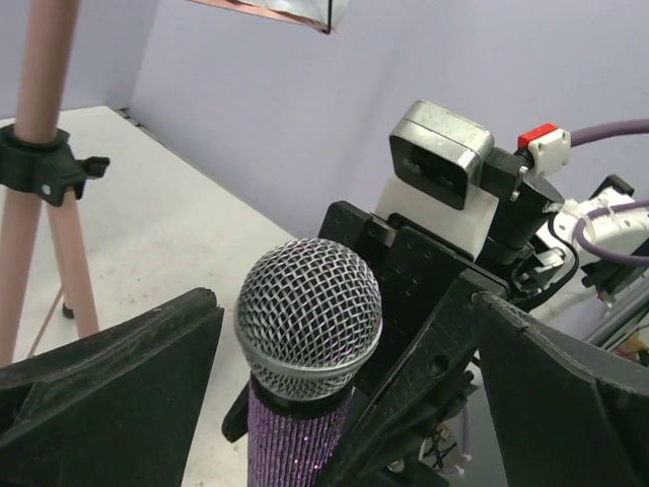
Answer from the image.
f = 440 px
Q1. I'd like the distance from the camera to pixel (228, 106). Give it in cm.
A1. Looks like 89.0 centimetres.

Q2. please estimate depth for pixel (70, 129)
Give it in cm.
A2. Approximately 80.1 centimetres.

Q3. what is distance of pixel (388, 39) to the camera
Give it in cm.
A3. Estimated at 73.8 centimetres.

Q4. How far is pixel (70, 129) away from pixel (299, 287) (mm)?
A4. It's about 824 millimetres.

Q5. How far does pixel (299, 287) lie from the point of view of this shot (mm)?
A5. Approximately 135 millimetres.

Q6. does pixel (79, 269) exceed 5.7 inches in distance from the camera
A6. yes

